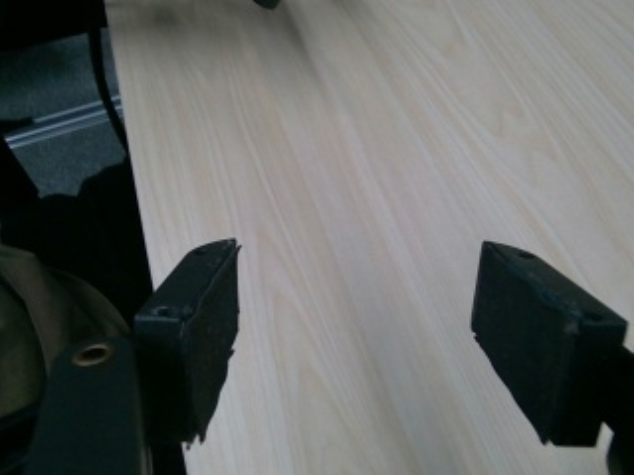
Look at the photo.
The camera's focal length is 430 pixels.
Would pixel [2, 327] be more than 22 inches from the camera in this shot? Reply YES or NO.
NO
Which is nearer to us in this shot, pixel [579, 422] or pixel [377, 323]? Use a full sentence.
Of pixel [579, 422] and pixel [377, 323], the camera is closer to pixel [579, 422].
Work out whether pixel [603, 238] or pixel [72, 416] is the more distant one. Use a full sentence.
Given pixel [603, 238] and pixel [72, 416], the farther one from the lens is pixel [603, 238].
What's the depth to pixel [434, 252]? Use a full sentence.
From the viewpoint of this photo, pixel [434, 252] is 9.7 inches away.
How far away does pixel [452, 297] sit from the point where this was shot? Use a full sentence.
From the viewpoint of this photo, pixel [452, 297] is 9.2 inches away.
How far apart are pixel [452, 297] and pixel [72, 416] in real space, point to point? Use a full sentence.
Going straight from pixel [452, 297] to pixel [72, 416] covers 8.2 inches.
